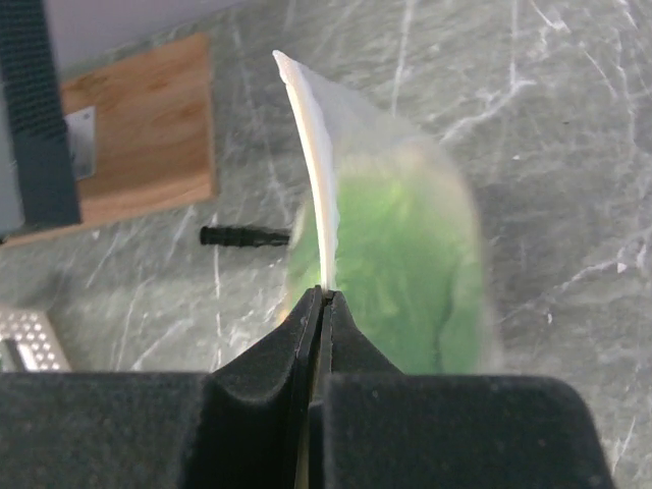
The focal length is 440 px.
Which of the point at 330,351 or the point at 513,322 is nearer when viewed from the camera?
the point at 330,351

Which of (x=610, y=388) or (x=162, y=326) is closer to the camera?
(x=610, y=388)

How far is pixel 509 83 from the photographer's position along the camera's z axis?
1.416 feet

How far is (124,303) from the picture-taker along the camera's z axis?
546 millimetres

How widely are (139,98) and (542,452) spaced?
63.9 cm

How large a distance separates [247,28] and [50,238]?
1.256 ft

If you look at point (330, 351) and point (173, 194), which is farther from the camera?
point (173, 194)

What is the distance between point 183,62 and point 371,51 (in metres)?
0.24

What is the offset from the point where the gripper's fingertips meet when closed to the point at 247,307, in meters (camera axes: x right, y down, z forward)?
(-0.086, 0.051, 0.339)

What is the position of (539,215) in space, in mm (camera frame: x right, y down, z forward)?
(198, -27, 402)

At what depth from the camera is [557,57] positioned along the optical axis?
1.377ft

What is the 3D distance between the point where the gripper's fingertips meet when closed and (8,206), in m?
0.21

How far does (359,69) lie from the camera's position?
491 mm

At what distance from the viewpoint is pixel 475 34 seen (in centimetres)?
45.2

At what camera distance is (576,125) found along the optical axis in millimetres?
404

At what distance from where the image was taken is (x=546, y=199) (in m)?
0.40

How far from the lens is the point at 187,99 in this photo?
55.1 cm

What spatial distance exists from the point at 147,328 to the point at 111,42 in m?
0.40

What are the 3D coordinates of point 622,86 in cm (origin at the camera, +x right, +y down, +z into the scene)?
(27.5, -14.7, 39.5)

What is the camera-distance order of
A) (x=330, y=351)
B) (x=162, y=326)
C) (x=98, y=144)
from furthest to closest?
(x=98, y=144) → (x=162, y=326) → (x=330, y=351)

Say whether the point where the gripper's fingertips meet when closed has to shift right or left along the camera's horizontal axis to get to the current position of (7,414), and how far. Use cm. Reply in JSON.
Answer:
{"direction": "left", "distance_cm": 2.2}

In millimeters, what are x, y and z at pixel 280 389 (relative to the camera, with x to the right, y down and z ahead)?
(-7, 22, 67)

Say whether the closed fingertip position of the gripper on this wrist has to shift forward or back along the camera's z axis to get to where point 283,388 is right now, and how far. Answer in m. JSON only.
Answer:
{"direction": "back", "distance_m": 0.081}

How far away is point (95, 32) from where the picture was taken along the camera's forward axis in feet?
1.99

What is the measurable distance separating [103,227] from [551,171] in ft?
1.74

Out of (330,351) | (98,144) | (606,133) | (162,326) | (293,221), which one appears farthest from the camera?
(98,144)

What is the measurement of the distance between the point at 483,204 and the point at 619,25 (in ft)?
0.69
